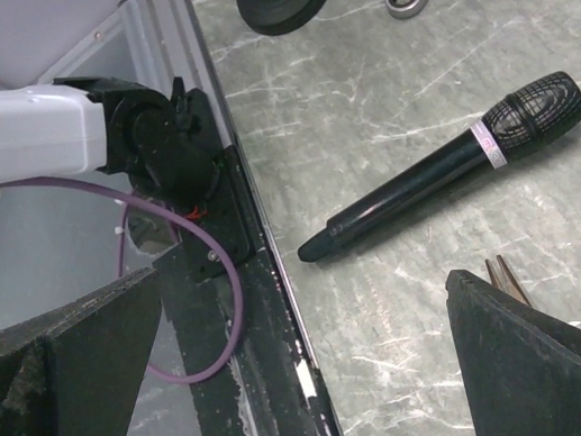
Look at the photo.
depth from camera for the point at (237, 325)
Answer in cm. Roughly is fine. 43 centimeters or so.
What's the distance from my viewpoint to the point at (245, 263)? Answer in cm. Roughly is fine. The depth is 45 centimeters.
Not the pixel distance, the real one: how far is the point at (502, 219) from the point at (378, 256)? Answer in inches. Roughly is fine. They're about 4 inches apart.
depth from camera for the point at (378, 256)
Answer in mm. It's about 390 millimeters away.
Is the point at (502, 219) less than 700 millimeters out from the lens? yes
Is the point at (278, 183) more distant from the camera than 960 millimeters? no
